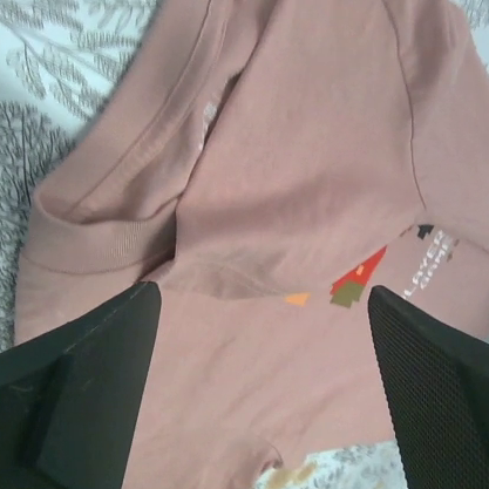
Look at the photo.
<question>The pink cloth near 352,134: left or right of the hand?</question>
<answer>right</answer>
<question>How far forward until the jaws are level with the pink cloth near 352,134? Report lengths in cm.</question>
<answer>13.9 centimetres</answer>
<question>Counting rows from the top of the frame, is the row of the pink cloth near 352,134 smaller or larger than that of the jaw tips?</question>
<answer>smaller</answer>
